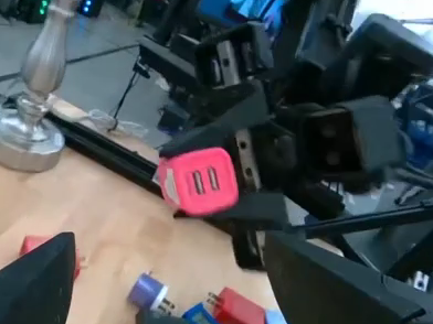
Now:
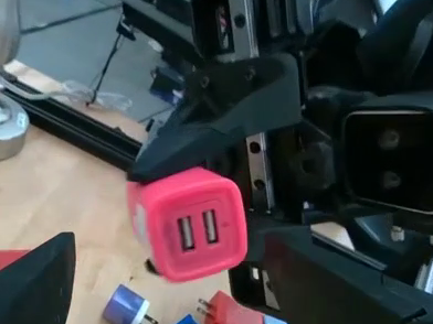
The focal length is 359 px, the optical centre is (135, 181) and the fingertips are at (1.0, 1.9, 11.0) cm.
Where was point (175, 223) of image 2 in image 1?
[191, 175]
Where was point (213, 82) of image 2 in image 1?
[210, 102]
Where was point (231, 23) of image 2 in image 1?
[220, 64]
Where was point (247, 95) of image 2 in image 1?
[233, 106]
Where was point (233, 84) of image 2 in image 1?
[223, 101]
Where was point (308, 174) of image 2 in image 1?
[280, 158]
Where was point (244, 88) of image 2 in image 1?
[231, 102]
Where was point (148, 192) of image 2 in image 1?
[173, 160]
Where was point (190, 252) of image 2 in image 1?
[202, 195]
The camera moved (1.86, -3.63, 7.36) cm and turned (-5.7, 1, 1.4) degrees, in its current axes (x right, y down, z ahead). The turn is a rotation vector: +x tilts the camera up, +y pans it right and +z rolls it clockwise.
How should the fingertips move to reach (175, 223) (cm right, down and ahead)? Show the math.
Same point in image 1: (191, 175)
Lens distortion: small
Corrected for the turn = (191, 175) rotated by (5.7, -1, -1.4) degrees = (184, 138)
Parallax in y = 138 - 223 = -85 px
Pixels from centre = 138 - 181 = -43 px
Depth = (focal length * move down - pixels from centre * move ahead) / parallax = (359 * (-3.63) - (-43) * 7.36) / (-85) = (-1303.17 - (-316.48)) / (-85) = -986.69 / (-85) = 11.6 cm
Right of the camera = (x - centre x) * depth / focal length = (175 - 135) * 11.6 / 359 = 1.3 cm
Down from the camera = (y - centre y) * depth / focal length = (223 - 181) * 11.6 / 359 = 1.4 cm
From the fingertips = (right, down, depth) - fingertips = (1.3, 1.4, 11.6) - (1.0, 1.9, 11.0) = (0.3, -0.5, 0.6) cm
If I closed now, would that point be between the fingertips? maybe
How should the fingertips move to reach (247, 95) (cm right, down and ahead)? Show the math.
Same point in image 1: (233, 106)
Lens distortion: small
Corrected for the turn = (233, 106) rotated by (5.7, -1, -1.4) degrees = (226, 66)
Parallax in y = 66 - 95 = -29 px
Pixels from centre = 66 - 181 = -115 px
Depth = (focal length * move down - pixels from centre * move ahead) / parallax = (359 * (-3.63) - (-115) * 7.36) / (-29) = (-1303.17 - (-846.4)) / (-29) = -456.77 / (-29) = 15.8 cm
Right of the camera = (x - centre x) * depth / focal length = (247 - 135) * 15.8 / 359 = 4.9 cm
Down from the camera = (y - centre y) * depth / focal length = (95 - 181) * 15.8 / 359 = -3.8 cm
From the fingertips = (right, down, depth) - fingertips = (4.9, -3.8, 15.8) - (1.0, 1.9, 11.0) = (3.9, -5.7, 4.8) cm
If I closed now, would that point be between the fingertips? no
